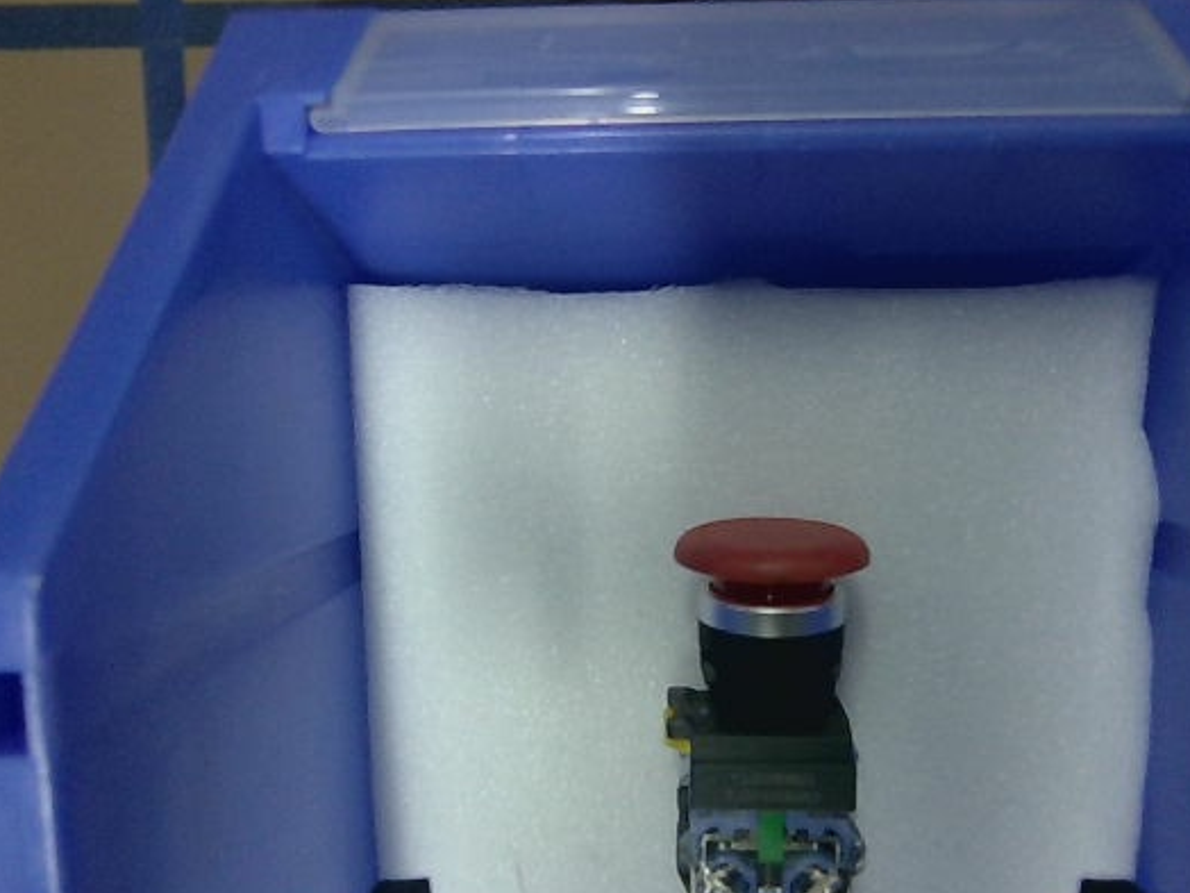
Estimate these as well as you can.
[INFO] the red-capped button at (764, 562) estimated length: 0.035 metres
